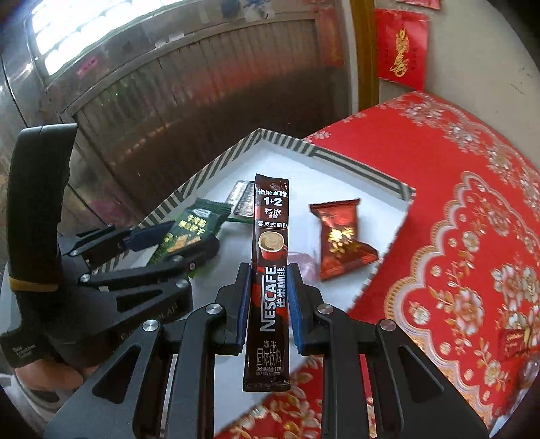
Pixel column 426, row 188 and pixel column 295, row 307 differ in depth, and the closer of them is pixel column 295, row 307.
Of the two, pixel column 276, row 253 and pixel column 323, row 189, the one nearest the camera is pixel column 276, row 253.
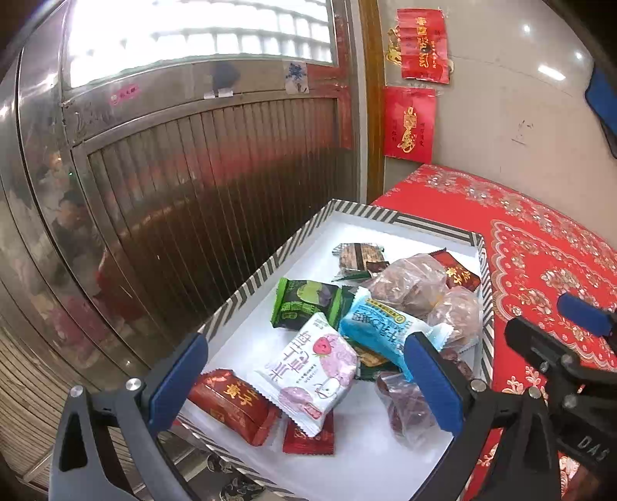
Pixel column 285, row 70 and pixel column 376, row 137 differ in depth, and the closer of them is pixel column 285, row 70.
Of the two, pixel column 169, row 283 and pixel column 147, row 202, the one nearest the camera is pixel column 147, row 202.
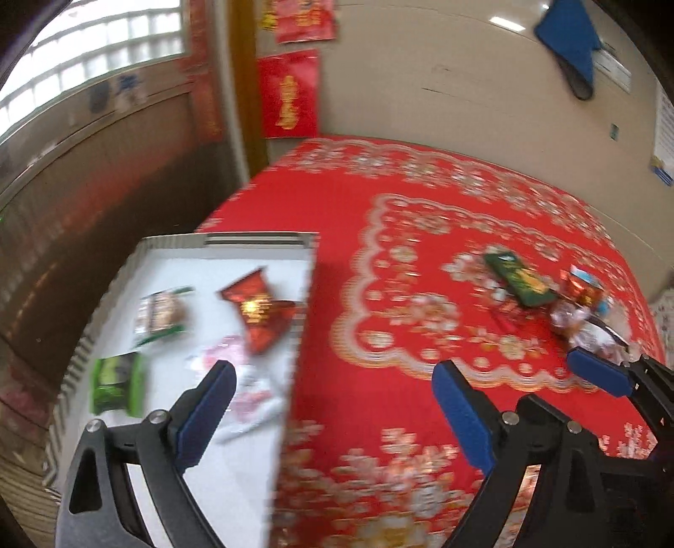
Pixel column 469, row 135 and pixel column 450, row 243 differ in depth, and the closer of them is pixel column 450, row 243.
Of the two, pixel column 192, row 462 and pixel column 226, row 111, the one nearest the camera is pixel column 192, row 462.
